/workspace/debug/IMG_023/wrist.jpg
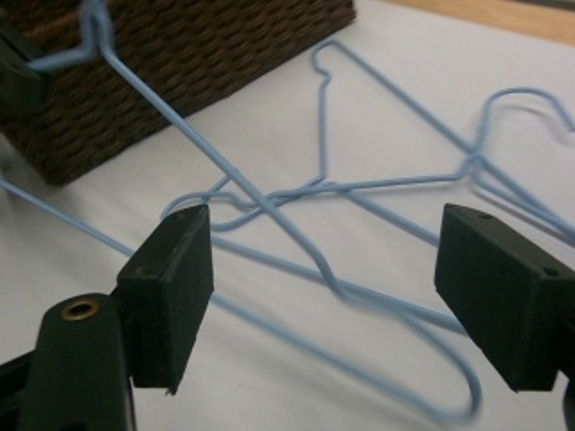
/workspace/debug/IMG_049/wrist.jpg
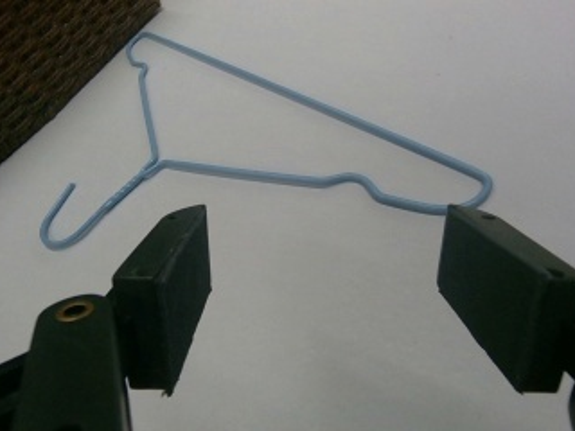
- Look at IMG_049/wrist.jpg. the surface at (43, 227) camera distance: 288 millimetres
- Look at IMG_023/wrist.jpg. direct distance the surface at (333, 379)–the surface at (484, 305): 134 millimetres
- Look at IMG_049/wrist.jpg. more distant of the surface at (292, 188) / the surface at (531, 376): The surface at (292, 188)
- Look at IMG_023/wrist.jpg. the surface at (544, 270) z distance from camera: 70 millimetres
